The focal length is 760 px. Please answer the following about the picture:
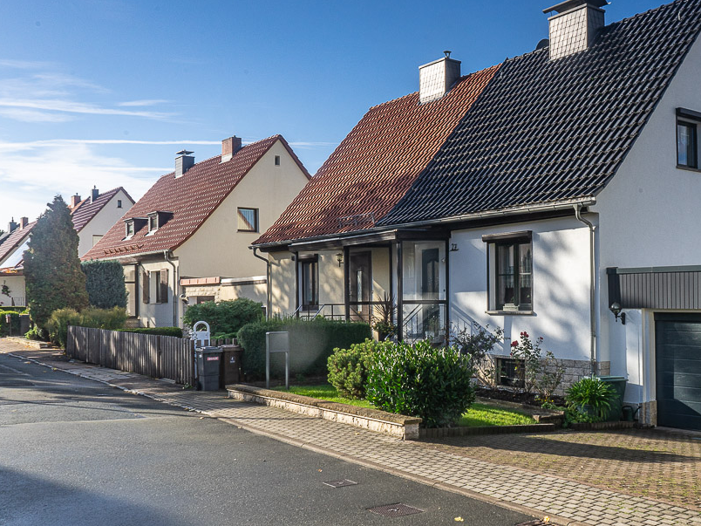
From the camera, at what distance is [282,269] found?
24.8m

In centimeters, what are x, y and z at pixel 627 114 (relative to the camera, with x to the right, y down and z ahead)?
(571, -306, 1539)

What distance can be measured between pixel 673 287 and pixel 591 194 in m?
2.24

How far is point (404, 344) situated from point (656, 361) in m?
4.86

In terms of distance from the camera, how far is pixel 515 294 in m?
16.2

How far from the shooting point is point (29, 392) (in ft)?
55.8

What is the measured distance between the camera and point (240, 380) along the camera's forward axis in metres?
17.6

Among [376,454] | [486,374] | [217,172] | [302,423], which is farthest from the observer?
[217,172]

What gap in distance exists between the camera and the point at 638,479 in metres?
8.80

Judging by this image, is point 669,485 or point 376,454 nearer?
point 669,485

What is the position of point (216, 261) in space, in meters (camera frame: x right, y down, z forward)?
(-5.66, -0.08, 32.89)

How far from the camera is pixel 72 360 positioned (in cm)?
2528

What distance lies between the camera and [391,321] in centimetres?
1885

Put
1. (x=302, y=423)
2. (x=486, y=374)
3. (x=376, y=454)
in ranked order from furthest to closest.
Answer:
1. (x=486, y=374)
2. (x=302, y=423)
3. (x=376, y=454)

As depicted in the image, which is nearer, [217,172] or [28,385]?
[28,385]

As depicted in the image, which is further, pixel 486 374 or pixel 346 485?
pixel 486 374

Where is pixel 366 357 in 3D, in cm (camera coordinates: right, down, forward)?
(30, 169, 1380)

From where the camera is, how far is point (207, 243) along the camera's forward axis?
32578 millimetres

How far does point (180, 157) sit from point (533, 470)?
34.0 metres

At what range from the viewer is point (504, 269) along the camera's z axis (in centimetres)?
1647

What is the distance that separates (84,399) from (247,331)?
11.8 feet

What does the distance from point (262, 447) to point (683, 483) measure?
545cm

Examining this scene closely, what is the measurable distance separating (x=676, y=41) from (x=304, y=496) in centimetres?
1311
